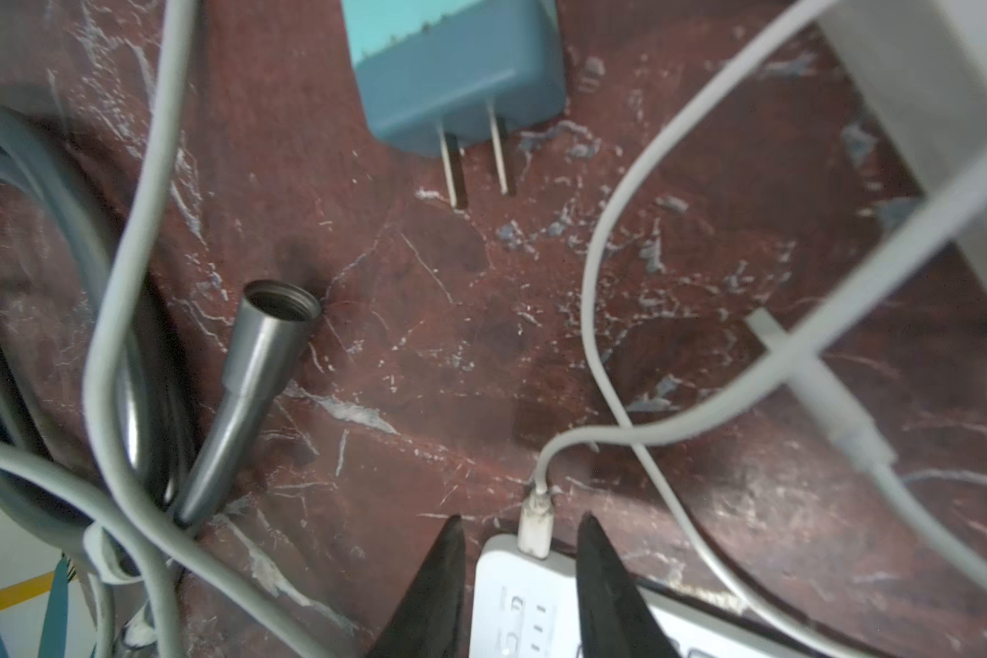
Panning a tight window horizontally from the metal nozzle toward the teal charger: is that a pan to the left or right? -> right
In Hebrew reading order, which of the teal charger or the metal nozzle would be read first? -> the teal charger
